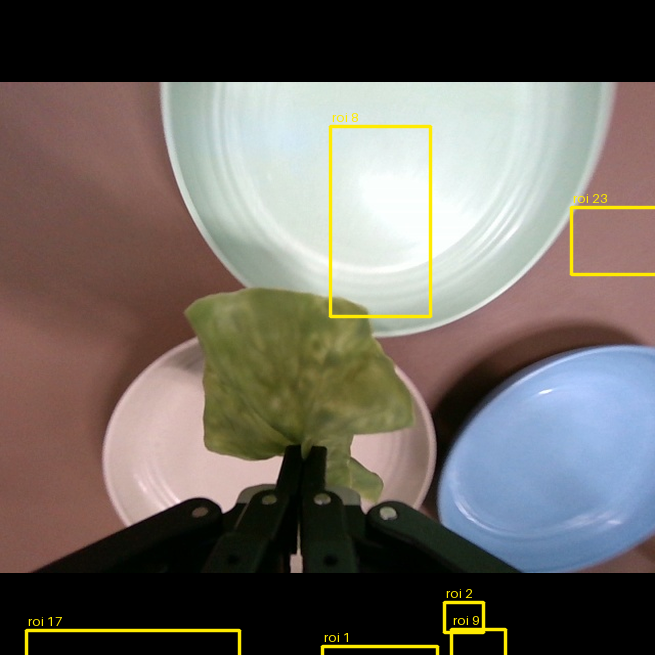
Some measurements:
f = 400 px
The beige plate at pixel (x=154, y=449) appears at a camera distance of 238 millimeters.
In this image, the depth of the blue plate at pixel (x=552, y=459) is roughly 284 millimeters.
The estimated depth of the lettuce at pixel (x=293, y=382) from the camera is 147 millimeters.
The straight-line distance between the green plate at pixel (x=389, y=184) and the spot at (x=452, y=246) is 48 millimeters.
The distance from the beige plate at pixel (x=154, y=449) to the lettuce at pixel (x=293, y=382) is 140 millimeters.
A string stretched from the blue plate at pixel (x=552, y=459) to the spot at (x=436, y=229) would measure 195 millimeters.
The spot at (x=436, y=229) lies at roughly 210 millimeters from the camera.
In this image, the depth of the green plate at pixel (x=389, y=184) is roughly 199 millimeters.
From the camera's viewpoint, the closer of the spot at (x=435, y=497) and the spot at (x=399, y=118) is the spot at (x=399, y=118).
